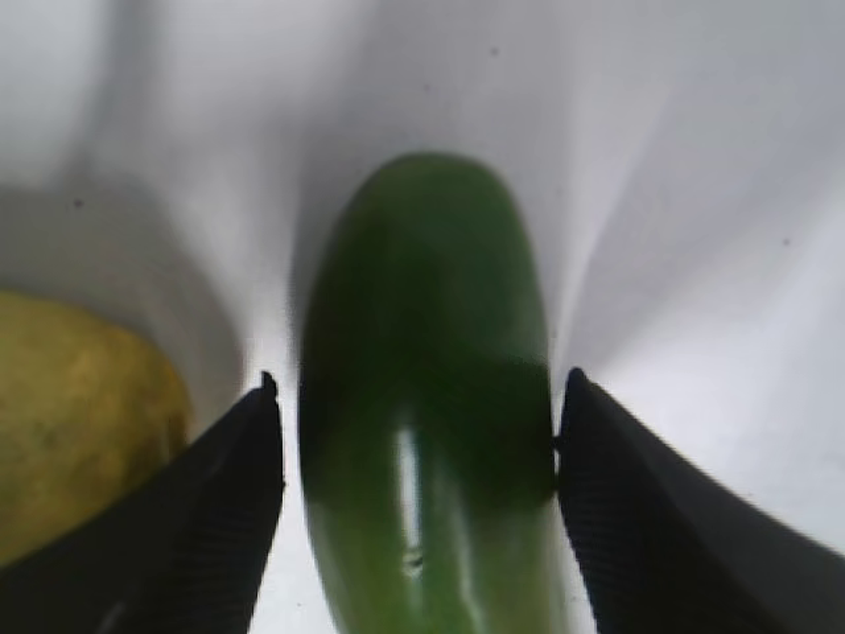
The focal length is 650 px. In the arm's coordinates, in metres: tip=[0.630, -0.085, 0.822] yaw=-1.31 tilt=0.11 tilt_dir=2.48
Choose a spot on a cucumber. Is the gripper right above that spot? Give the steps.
Cucumber: pixel (424, 329)
Going straight down, the gripper lands at: (419, 429)
Offset right in the picture ≈ 0.001 m
Offset up in the picture ≈ 0.024 m
Picture right, in the arm's axes = (cos(yaw), sin(yaw)) = (cos(-1.31), sin(-1.31)) = (0.258, -0.966)
Picture up, in the arm's axes = (-sin(yaw), cos(yaw)) = (0.966, 0.258)
Move = offset right × picture right + offset up × picture up = 0.001 × (0.258, -0.966) + 0.024 × (0.966, 0.258) = (0.023, 0.005) m
Goal = tip + move = (0.630, -0.085) + (0.023, 0.005) = (0.653, -0.080) m
Distance to move = √(0.023² + 0.005²) = 0.024 m
Lined up (within 0.02 m)? 0.024 ≥ 0.02, so no
